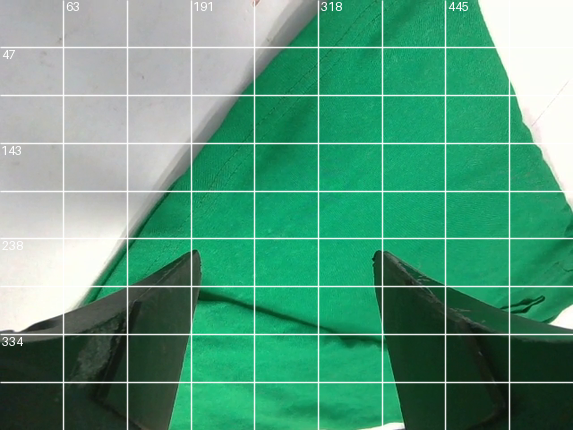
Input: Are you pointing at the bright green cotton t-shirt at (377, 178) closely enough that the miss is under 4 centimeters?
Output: no
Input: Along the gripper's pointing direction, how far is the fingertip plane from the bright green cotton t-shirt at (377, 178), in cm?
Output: 5.9 centimeters
